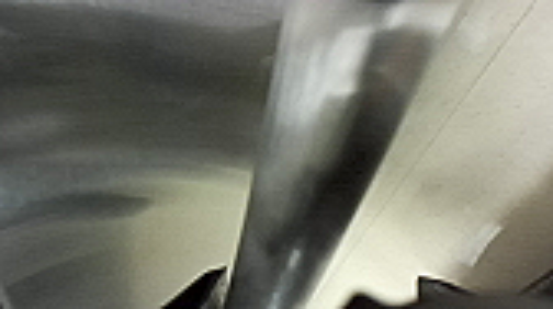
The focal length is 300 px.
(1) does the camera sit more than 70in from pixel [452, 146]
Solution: No.
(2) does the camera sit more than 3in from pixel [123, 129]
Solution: Yes.
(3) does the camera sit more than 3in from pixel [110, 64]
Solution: Yes.
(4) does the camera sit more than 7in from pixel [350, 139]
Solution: No.
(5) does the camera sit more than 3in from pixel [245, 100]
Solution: Yes.
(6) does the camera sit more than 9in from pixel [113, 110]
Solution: No.
